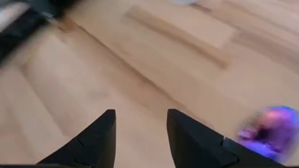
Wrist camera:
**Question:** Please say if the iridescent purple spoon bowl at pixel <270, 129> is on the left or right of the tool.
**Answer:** Right.

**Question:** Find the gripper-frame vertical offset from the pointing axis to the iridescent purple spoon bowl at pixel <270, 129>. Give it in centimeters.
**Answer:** 6.5 cm down.

